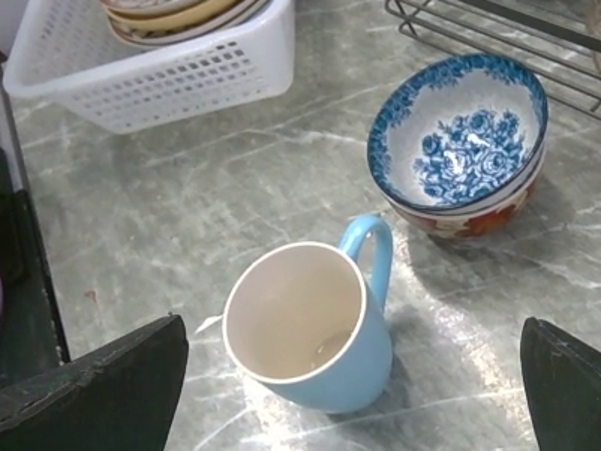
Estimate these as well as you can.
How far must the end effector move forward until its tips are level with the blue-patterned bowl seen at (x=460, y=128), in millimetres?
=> 263 mm
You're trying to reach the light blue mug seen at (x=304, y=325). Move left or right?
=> left
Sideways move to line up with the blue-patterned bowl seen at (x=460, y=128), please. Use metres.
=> 0.068 m to the right
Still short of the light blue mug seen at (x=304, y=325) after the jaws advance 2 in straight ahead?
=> yes
